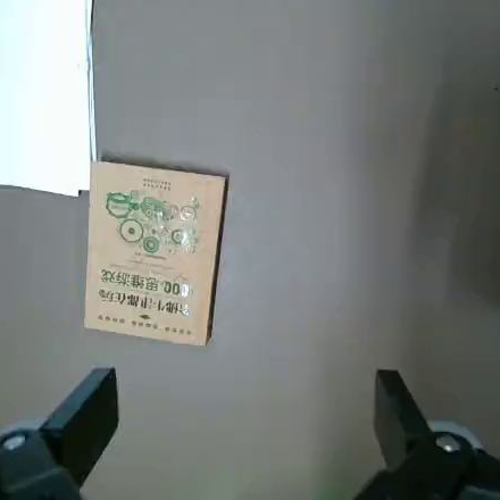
Width of the book near 155,218 greater than 40 centimetres?
Answer:
no
